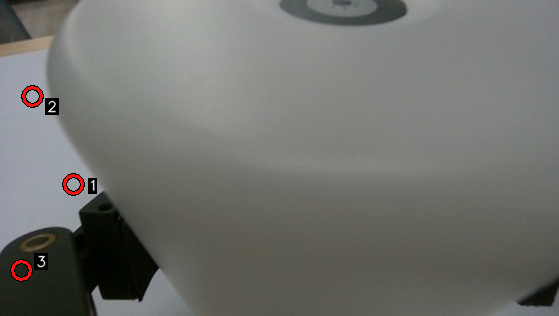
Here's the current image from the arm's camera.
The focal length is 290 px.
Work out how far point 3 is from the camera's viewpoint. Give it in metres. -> 0.044
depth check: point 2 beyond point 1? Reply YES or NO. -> YES
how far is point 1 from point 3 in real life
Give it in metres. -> 0.155
